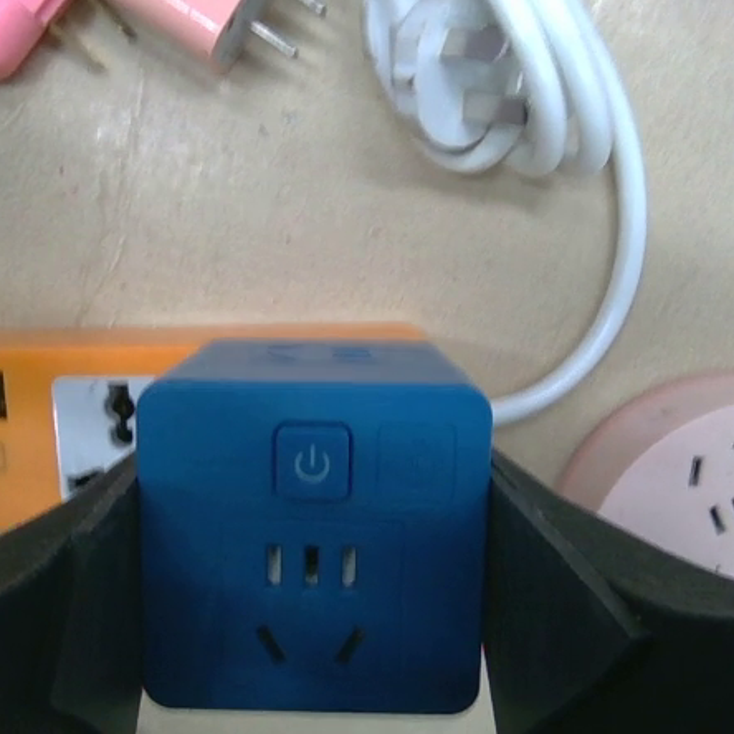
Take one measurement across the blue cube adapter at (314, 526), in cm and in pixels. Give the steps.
Physical span ≈ 5.7 cm
Edges: (143, 525), (485, 528)
Span in pixels = sqrt((485 - 143)^2 + (528 - 525)^2) = 342 px
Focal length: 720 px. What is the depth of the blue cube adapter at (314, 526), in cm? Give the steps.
Distance from the camera = focal length * physical span / span in pixels = 720 * 5.7 / 342 = 12.0 cm
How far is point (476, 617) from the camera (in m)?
0.12
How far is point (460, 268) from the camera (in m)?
0.20
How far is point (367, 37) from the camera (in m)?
0.17
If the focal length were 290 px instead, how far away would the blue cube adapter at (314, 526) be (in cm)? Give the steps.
Distance from the camera = focal length * physical span / span in pixels = 290 * 5.7 / 342 = 4.8 cm
